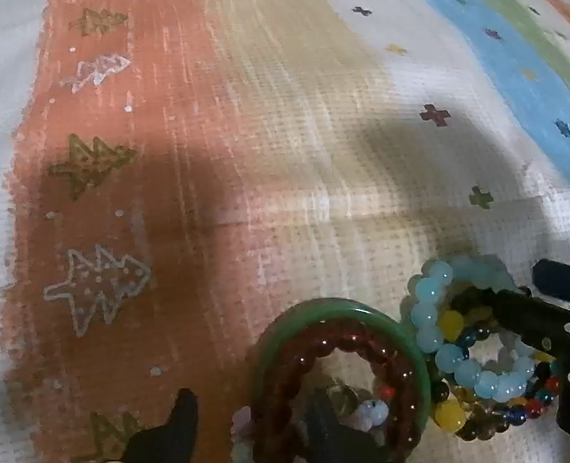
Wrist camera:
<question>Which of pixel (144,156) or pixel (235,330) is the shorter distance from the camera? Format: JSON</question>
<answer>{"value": "pixel (235,330)"}</answer>
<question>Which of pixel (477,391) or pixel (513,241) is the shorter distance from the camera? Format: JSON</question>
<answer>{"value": "pixel (477,391)"}</answer>
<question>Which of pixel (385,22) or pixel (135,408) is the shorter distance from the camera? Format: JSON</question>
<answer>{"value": "pixel (135,408)"}</answer>
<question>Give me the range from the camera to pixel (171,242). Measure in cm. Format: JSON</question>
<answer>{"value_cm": 15.2}</answer>
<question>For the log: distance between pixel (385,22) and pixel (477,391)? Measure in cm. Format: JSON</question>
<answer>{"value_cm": 25.6}</answer>
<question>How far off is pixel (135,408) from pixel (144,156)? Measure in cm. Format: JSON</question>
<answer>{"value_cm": 11.2}</answer>
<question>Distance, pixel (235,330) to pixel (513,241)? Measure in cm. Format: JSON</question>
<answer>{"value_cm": 15.2}</answer>
